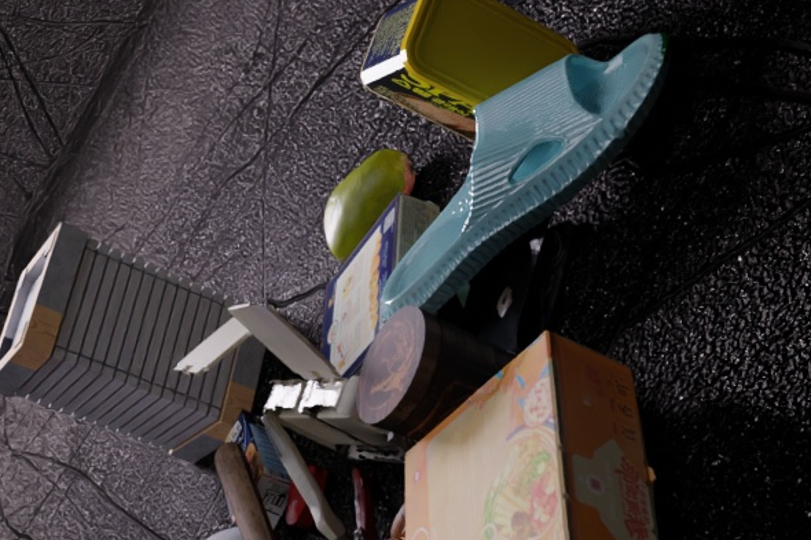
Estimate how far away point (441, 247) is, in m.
0.999
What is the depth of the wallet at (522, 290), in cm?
88.1
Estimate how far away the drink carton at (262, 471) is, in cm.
118.2
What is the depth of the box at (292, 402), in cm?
93.6
